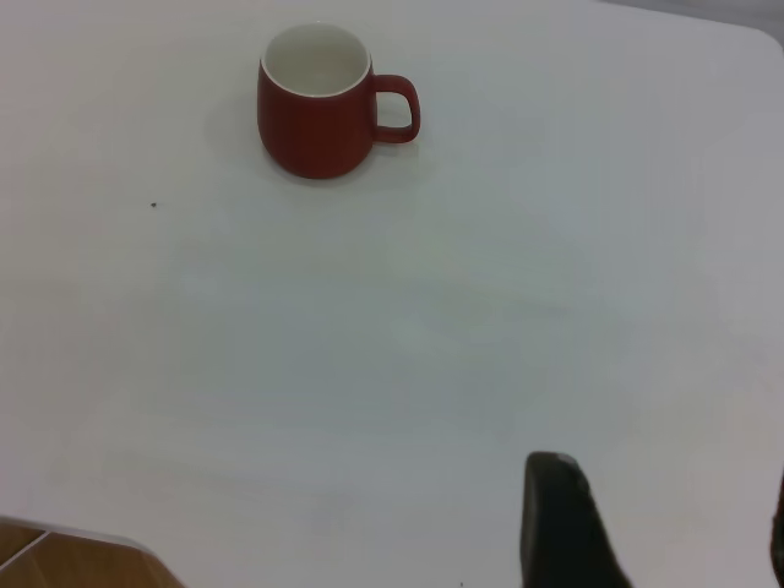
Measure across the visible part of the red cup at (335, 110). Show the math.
Physical size ≈ 10.3 cm
Edges: (294, 27), (361, 161)
Apparent size = √((361 − 294)² + (161 − 27)²) = 150 px
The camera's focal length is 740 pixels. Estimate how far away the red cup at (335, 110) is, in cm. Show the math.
Depth = focal length × physical size ÷ apparent size = 740 × 10.3 ÷ 150 = 50.8 cm
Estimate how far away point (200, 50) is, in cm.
61.0
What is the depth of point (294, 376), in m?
0.465
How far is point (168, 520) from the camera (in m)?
0.418
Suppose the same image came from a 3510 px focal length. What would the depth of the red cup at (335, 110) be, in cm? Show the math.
Depth = focal length × physical size ÷ apparent size = 3510 × 10.3 ÷ 150 = 241.0 cm
